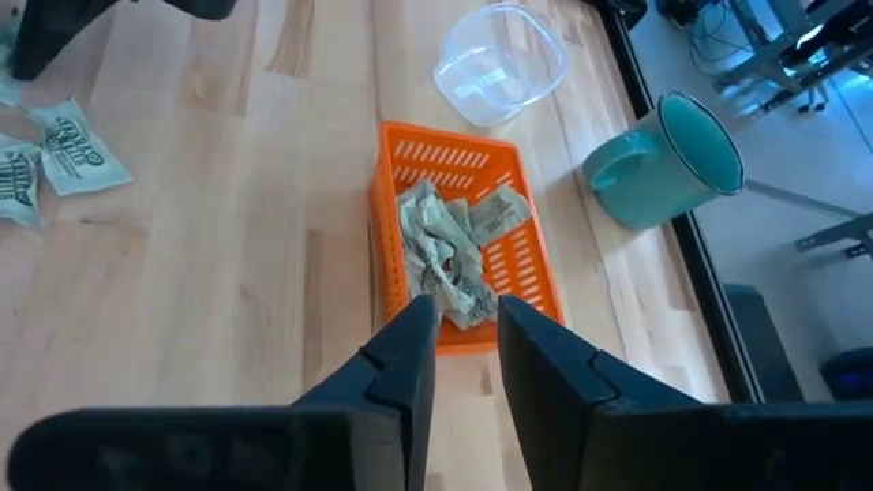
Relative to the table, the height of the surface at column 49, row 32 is 0.03m.
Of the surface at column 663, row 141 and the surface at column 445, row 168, the surface at column 663, row 141 is higher.
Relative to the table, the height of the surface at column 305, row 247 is 0.00m.
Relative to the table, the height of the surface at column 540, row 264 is 0.05m.
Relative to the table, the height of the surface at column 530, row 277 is 0.04m.
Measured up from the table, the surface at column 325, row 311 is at 0.00m.
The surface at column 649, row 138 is 0.08m above the table.
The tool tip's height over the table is 0.18m.
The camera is 0.27m above the table.
